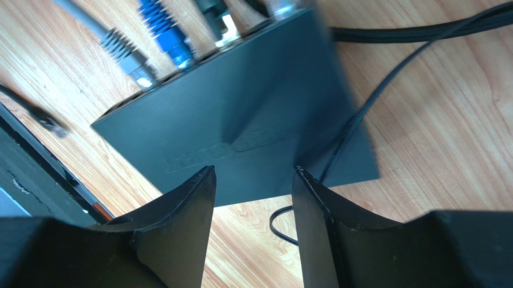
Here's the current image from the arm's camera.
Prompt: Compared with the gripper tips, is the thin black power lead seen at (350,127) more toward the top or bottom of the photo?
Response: The thin black power lead seen at (350,127) is nearer the top of the photo than the gripper tips.

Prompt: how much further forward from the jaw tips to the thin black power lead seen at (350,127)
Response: 8 mm from the fingertips.

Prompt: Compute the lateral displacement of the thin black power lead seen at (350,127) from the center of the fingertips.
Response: It's 50 mm to the right.

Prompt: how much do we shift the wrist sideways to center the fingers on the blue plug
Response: Roughly 46 mm to the left for the blue plug.

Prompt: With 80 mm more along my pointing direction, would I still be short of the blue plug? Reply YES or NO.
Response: NO

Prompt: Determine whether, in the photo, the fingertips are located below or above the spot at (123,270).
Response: In the photo, the fingertips are above the spot at (123,270).

